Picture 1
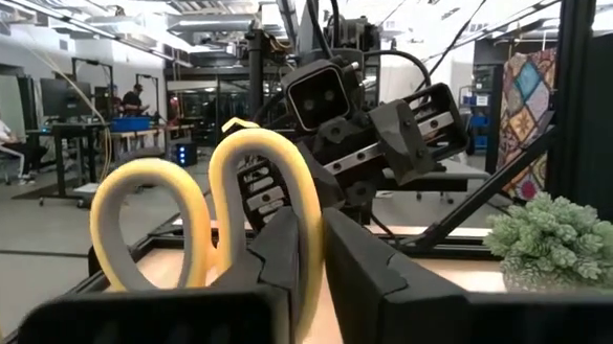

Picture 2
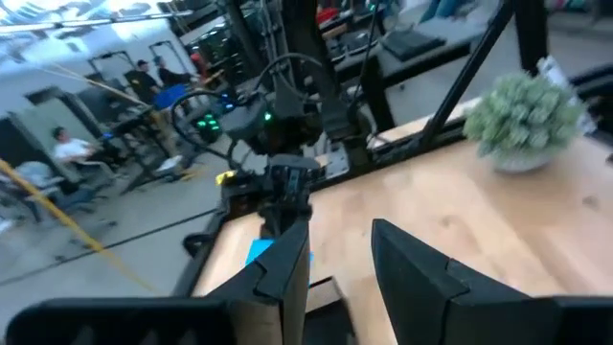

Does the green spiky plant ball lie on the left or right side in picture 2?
Right.

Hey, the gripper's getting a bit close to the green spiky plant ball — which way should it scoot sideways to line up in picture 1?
Right.

